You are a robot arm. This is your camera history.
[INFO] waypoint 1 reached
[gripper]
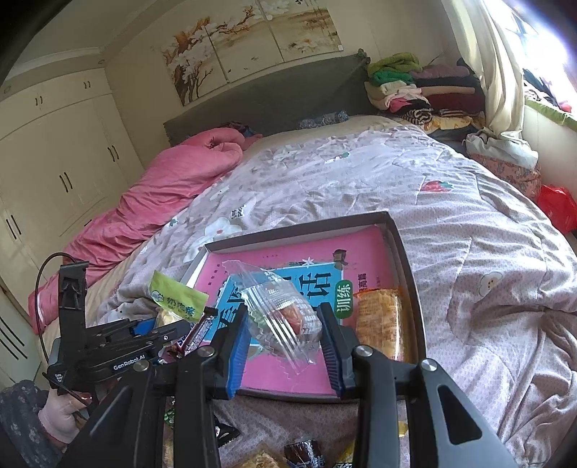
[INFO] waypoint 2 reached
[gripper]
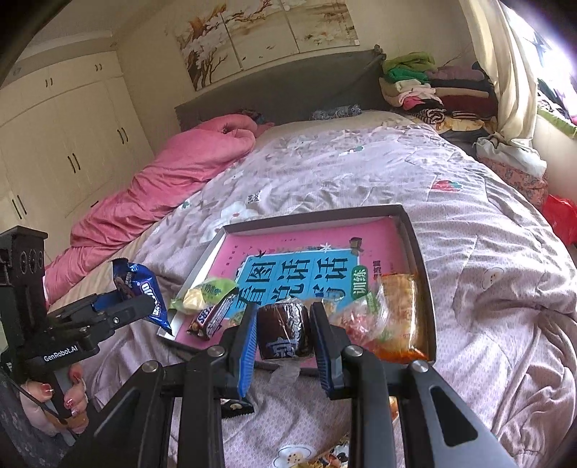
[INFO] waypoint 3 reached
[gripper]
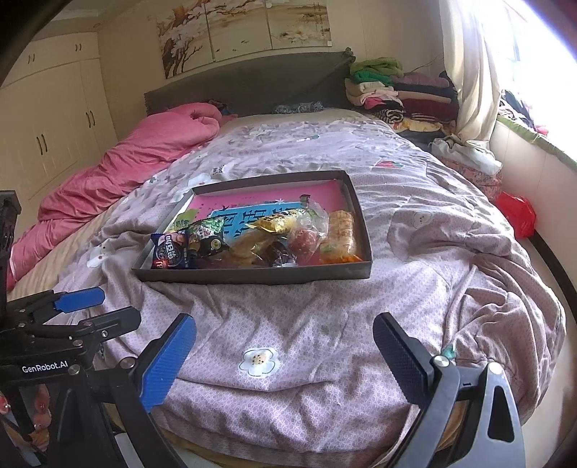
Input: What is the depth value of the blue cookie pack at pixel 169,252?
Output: 25 cm
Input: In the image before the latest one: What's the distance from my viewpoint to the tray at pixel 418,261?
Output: 21 cm
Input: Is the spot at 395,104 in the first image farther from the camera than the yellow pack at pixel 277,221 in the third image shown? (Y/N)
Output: Y
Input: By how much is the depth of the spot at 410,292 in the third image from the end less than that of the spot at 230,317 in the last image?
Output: 4 cm
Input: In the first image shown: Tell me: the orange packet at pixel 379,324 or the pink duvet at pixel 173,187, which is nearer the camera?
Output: the orange packet
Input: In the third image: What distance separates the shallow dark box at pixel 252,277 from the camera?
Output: 23 cm
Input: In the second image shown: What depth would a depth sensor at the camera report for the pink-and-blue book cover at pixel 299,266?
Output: 29 cm
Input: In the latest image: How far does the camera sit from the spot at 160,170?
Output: 73 cm
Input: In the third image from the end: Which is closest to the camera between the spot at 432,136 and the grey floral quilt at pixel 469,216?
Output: the grey floral quilt at pixel 469,216
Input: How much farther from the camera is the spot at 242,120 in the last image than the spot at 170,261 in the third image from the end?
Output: 114 cm
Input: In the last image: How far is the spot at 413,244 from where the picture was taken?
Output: 28 cm
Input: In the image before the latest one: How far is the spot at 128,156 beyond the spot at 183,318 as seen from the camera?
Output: 174 cm
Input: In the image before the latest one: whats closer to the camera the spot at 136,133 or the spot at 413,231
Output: the spot at 413,231
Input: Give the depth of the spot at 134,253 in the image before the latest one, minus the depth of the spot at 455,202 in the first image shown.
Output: 27 cm
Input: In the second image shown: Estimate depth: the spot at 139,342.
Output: 24 cm
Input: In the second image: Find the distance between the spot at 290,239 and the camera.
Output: 35 cm
